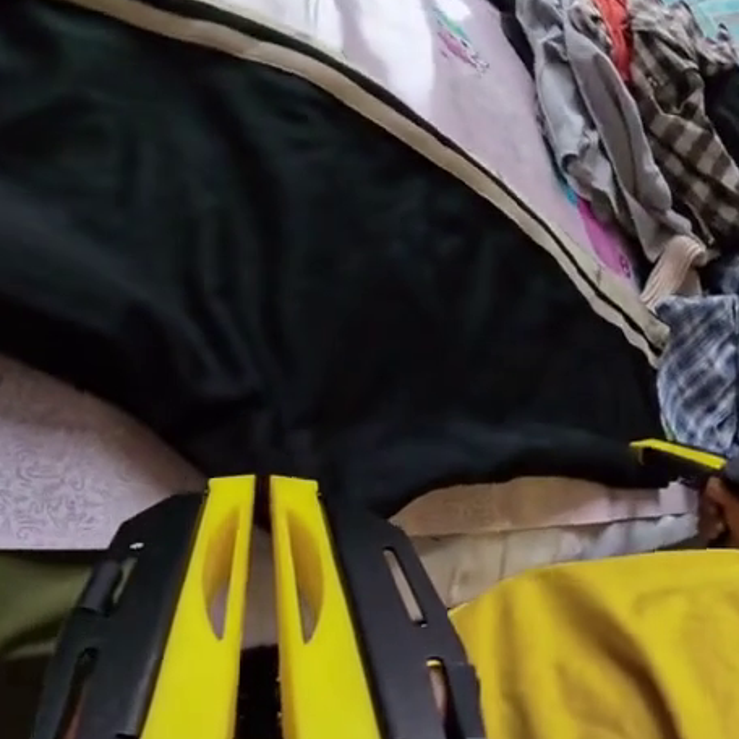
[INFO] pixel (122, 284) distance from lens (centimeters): 20.5
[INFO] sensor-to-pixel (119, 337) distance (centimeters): 19.7
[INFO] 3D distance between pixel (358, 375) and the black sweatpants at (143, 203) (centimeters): 16.7
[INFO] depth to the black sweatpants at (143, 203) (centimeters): 23.8
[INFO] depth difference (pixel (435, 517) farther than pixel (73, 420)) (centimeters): 12.9
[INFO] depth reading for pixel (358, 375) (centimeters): 29.7
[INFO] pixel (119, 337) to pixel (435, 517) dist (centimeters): 24.6
